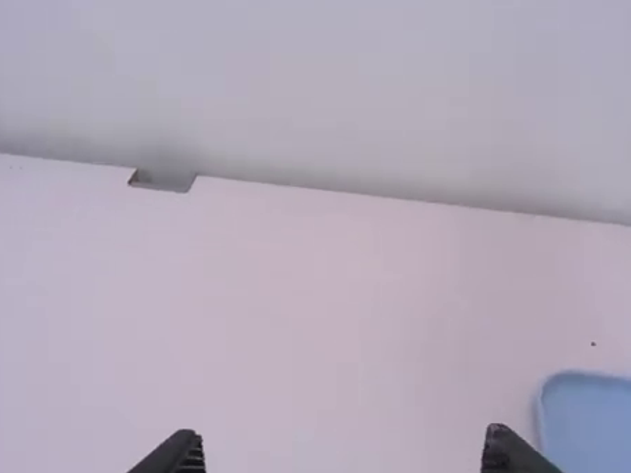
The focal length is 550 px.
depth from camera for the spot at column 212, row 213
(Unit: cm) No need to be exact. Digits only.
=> 53
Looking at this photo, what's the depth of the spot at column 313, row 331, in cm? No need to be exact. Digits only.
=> 42
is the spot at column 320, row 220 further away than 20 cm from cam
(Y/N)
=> Y.
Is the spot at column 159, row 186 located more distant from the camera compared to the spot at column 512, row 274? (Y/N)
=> Y.
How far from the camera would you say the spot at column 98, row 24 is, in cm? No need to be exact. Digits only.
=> 51
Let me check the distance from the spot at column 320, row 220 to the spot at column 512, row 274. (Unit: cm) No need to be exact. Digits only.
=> 18
